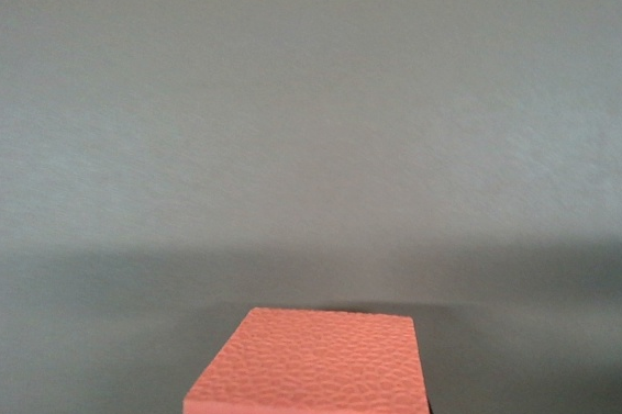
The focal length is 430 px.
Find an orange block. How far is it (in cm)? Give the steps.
Pixel: (311, 383)
Edge pixels: (199, 378), (424, 389)
Size in pixels = √((424 - 199)² + (389 - 378)²) = 225 px
Actual size ≈ 6.1 cm
Distance = focal length · actual size / size in pixels = 430 · 6.1 / 225 = 11.7 cm
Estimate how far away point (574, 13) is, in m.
0.19
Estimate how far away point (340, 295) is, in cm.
20.0
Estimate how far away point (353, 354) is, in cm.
13.3
